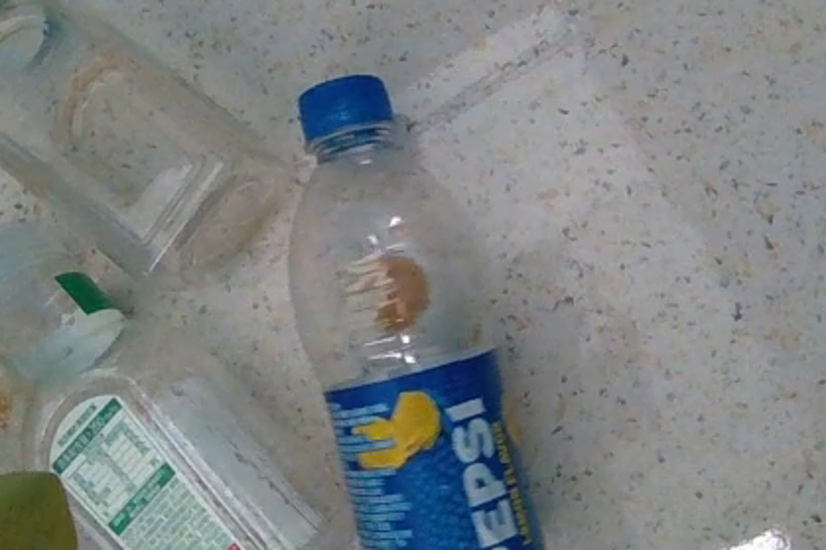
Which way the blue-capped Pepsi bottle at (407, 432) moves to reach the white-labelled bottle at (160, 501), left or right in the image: left.
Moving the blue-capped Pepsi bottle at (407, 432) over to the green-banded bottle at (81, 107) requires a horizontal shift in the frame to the left.
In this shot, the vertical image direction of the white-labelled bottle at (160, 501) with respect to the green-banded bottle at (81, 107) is down.
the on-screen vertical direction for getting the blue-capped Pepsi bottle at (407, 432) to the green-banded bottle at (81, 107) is up
